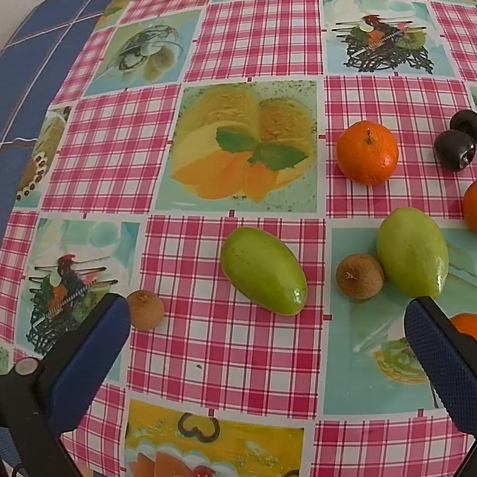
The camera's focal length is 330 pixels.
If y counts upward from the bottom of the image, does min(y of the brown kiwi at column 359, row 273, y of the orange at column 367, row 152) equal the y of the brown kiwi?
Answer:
yes
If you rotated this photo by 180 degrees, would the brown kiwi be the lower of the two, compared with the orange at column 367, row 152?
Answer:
no
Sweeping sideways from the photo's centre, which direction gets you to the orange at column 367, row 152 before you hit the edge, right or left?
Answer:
right
